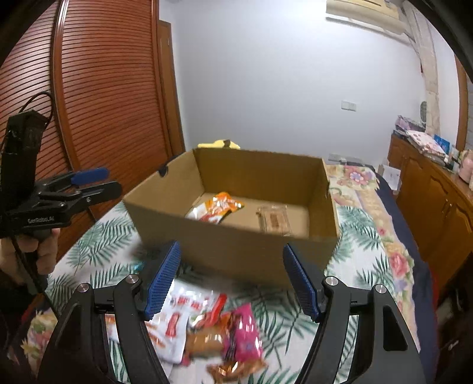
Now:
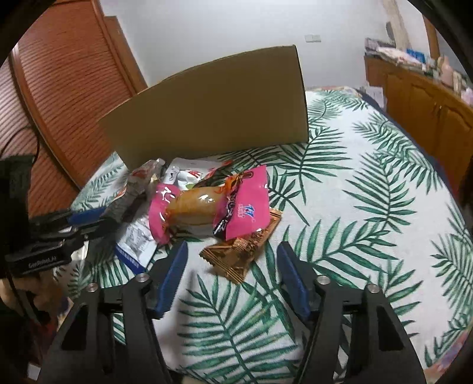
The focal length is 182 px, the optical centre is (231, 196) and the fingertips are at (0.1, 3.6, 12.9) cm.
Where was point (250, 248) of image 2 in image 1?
[239, 375]
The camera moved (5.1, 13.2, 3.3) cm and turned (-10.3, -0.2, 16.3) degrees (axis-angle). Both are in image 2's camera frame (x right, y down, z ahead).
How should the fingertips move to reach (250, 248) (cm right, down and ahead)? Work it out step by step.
Same point in image 1: (239, 375)
Lens distortion: too large to triangulate
Depth by eye: about 12.1 cm
Right of the camera = (x - centre x) * depth / focal length = (250 - 231) * 12.1 / 182 = 1.3 cm
Down from the camera = (y - centre y) * depth / focal length = (248 - 196) * 12.1 / 182 = 3.5 cm
Offset = (right, down, depth) - fingertips = (1.3, 3.5, 12.1) - (0.1, 3.6, 12.9) = (1.2, -0.1, -0.8) cm
If I closed now, would that point be between the fingertips? yes
